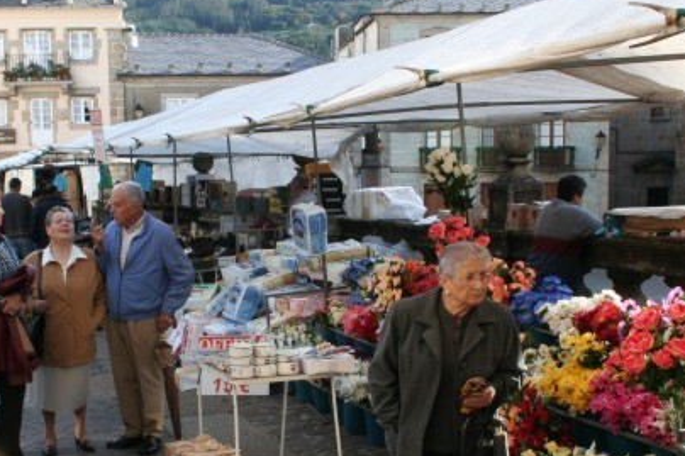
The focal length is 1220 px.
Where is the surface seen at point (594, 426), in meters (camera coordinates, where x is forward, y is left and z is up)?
(6.62, -1.36, -1.07)

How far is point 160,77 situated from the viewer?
2405 inches

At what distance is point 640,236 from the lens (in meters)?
10.3

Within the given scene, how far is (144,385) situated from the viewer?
8.65m

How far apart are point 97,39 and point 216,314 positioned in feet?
169

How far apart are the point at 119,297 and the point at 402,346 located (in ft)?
12.2

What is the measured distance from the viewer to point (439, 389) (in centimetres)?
525

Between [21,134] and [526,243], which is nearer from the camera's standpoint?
[526,243]

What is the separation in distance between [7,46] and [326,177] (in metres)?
42.3

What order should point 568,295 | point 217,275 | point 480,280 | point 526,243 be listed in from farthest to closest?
point 217,275 → point 526,243 → point 568,295 → point 480,280

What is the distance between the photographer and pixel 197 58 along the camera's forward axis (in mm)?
64169

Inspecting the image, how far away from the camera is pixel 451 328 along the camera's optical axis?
17.3ft

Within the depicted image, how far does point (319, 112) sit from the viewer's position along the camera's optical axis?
30.5 feet

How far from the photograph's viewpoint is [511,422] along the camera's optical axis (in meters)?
6.63

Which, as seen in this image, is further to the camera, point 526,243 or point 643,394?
point 526,243

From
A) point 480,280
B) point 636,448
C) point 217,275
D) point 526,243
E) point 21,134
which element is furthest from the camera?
point 21,134

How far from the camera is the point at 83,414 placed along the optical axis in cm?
876

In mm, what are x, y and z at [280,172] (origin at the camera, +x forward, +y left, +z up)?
(21625, 1095, 987)

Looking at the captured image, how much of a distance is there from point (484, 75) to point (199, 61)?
5855 cm

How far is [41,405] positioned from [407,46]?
5106 millimetres

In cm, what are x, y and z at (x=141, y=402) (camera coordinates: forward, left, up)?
(887, 147, -128)

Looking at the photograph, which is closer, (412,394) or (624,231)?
(412,394)

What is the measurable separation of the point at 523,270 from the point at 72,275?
306 centimetres
